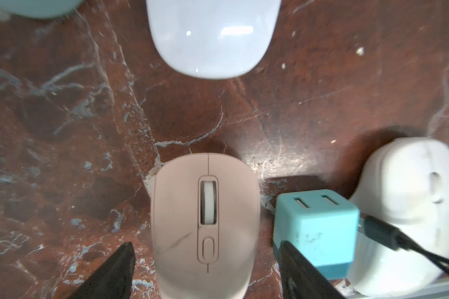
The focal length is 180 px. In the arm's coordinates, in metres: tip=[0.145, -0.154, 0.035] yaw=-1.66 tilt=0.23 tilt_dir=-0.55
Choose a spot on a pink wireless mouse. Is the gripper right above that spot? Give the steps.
Pink wireless mouse: at (204, 225)
Spot straight below the gripper: (206, 251)
Error right in the picture ~ -0.002 m
Error up in the picture ~ 0.017 m
Picture right, in the arm's axes = (cos(yaw), sin(yaw)) = (cos(-1.66), sin(-1.66)) = (-0.089, -0.996)
Picture up, in the arm's axes = (-sin(yaw), cos(yaw)) = (0.996, -0.089)
Move = error right * picture right + error up * picture up = -0.002 * (-0.089, -0.996) + 0.017 * (0.996, -0.089) = (0.017, 0.000) m
New position = tip + move = (0.145, -0.154) + (0.017, 0.000) = (0.162, -0.154) m
Distance to move = sqrt(0.017**2 + 0.000**2) = 0.017 m
Lined up (within 0.02 m)? 0.017 < 0.02, so yes
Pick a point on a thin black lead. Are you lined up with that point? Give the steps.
Thin black lead: at (386, 235)
Spot straight below the gripper: (206, 251)
Error right in the picture ~ 0.095 m
Error up in the picture ~ 0.005 m
Picture right, in the arm's axes = (cos(yaw), sin(yaw)) = (cos(-1.66), sin(-1.66)) = (-0.089, -0.996)
Picture up, in the arm's axes = (-sin(yaw), cos(yaw)) = (0.996, -0.089)
Move = error right * picture right + error up * picture up = 0.095 * (-0.089, -0.996) + 0.005 * (0.996, -0.089) = (-0.003, -0.095) m
New position = tip + move = (0.145, -0.154) + (-0.003, -0.095) = (0.142, -0.249) m
Distance to move = sqrt((-0.003)**2 + (-0.095)**2) = 0.095 m
Lined up (within 0.02 m)? 0.095 >= 0.02, so no
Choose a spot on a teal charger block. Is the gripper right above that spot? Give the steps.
Teal charger block: at (313, 225)
Spot straight below the gripper: (206, 251)
Error right in the picture ~ 0.059 m
Error up in the picture ~ 0.008 m
Picture right, in the arm's axes = (cos(yaw), sin(yaw)) = (cos(-1.66), sin(-1.66)) = (-0.089, -0.996)
Picture up, in the arm's axes = (-sin(yaw), cos(yaw)) = (0.996, -0.089)
Move = error right * picture right + error up * picture up = 0.059 * (-0.089, -0.996) + 0.008 * (0.996, -0.089) = (0.003, -0.059) m
New position = tip + move = (0.145, -0.154) + (0.003, -0.059) = (0.148, -0.213) m
Distance to move = sqrt(0.003**2 + (-0.059)**2) = 0.059 m
Lined up (within 0.02 m)? 0.059 >= 0.02, so no
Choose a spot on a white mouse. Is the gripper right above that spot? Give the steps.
White mouse: at (408, 211)
Spot straight below the gripper: (206, 251)
Error right in the picture ~ 0.112 m
Error up in the picture ~ 0.014 m
Picture right, in the arm's axes = (cos(yaw), sin(yaw)) = (cos(-1.66), sin(-1.66)) = (-0.089, -0.996)
Picture up, in the arm's axes = (-sin(yaw), cos(yaw)) = (0.996, -0.089)
Move = error right * picture right + error up * picture up = 0.112 * (-0.089, -0.996) + 0.014 * (0.996, -0.089) = (0.004, -0.113) m
New position = tip + move = (0.145, -0.154) + (0.004, -0.113) = (0.149, -0.267) m
Distance to move = sqrt(0.004**2 + (-0.113)**2) = 0.113 m
Lined up (within 0.02 m)? 0.113 >= 0.02, so no
